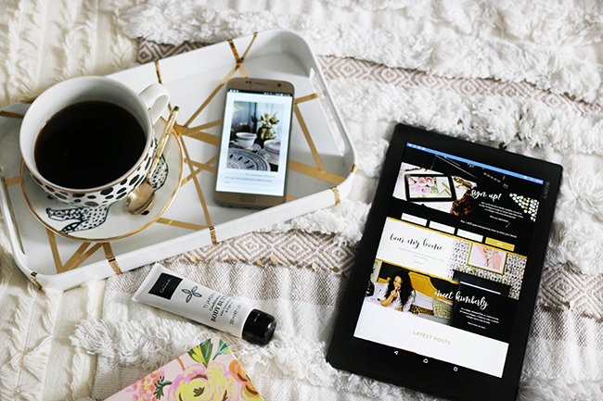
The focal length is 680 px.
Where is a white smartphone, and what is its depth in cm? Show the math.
Pixel: (254, 144)
Edge pixels: (247, 206), (263, 80)
Size in pixels = sqrt((263 - 247)^2 + (206 - 80)^2) = 127 px
True size ≈ 13.4 cm
Distance = focal length * true size / size in pixels = 680 * 13.4 / 127 = 71.7 cm
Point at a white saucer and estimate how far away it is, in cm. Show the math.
Pixel: (112, 213)
Edge pixels: (42, 222), (179, 181)
Size in pixels = sqrt((179 - 42)^2 + (222 - 181)^2) = 143 px
True size ≈ 13.8 cm
Distance = focal length * true size / size in pixels = 680 * 13.8 / 143 = 65.6 cm
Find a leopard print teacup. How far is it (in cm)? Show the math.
Pixel: (92, 138)
Edge pixels: (29, 169), (168, 99)
Size in pixels = sqrt((168 - 29)^2 + (169 - 99)^2) = 156 px
True size ≈ 14.4 cm
Distance = focal length * true size / size in pixels = 680 * 14.4 / 156 = 62.8 cm
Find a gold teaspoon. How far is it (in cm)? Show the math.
Pixel: (146, 188)
Edge pixels: (134, 214), (177, 106)
Size in pixels = sqrt((177 - 134)^2 + (214 - 106)^2) = 116 px
True size ≈ 11.3 cm
Distance = focal length * true size / size in pixels = 680 * 11.3 / 116 = 66.2 cm
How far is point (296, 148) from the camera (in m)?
0.72
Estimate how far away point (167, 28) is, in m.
0.77
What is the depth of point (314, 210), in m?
0.71
